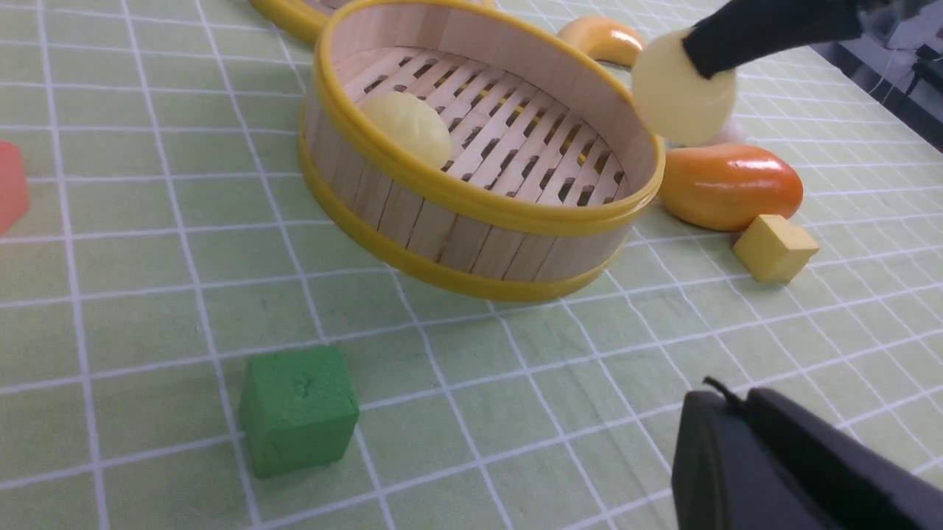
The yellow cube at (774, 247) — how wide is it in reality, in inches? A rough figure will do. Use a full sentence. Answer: To grasp the yellow cube at (774, 247), the gripper must open about 2 inches.
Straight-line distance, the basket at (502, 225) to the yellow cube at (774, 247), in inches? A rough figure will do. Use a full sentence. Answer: distance from the basket at (502, 225) to the yellow cube at (774, 247) is roughly 9 inches
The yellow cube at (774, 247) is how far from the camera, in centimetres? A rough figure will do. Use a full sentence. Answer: The depth of the yellow cube at (774, 247) is 45 centimetres.
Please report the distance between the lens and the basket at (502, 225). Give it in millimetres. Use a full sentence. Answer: From the lens, the basket at (502, 225) is about 328 millimetres away.
